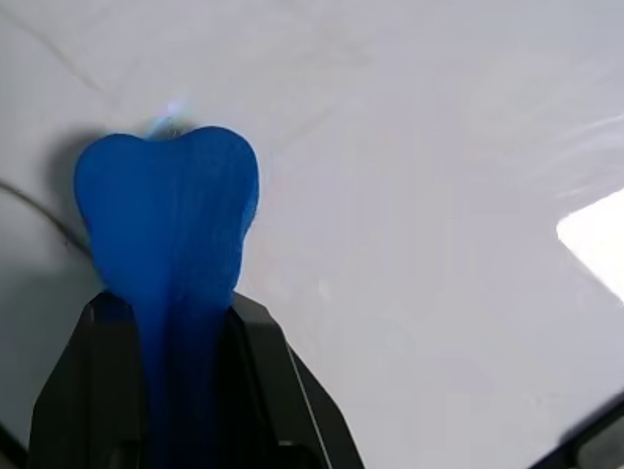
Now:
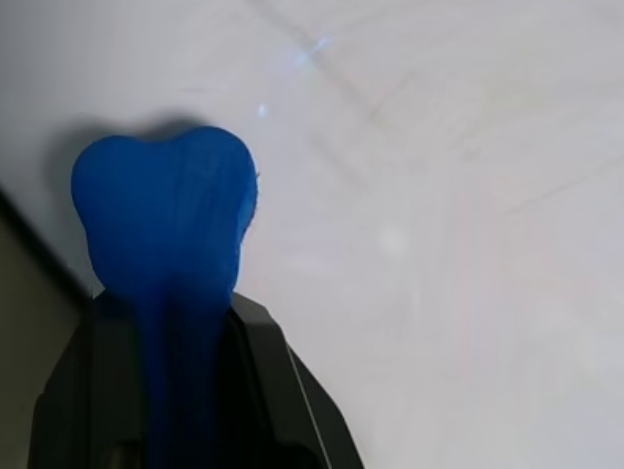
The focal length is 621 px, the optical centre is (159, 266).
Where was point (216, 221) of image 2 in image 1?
moved
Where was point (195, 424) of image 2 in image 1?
moved
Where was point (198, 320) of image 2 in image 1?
moved
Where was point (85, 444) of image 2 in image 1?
on the gripper
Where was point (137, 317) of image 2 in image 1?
on the gripper
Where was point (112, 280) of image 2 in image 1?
on the gripper
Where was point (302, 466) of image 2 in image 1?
on the gripper
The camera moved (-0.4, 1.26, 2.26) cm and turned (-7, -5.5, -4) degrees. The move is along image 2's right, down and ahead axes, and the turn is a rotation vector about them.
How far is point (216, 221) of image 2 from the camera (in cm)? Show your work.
Same point in image 1: it moved, so can't triangulate
Depth by eye ≈ 12.1 cm
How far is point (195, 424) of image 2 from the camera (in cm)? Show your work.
Same point in image 1: it moved, so can't triangulate
Depth by eye ≈ 11.4 cm
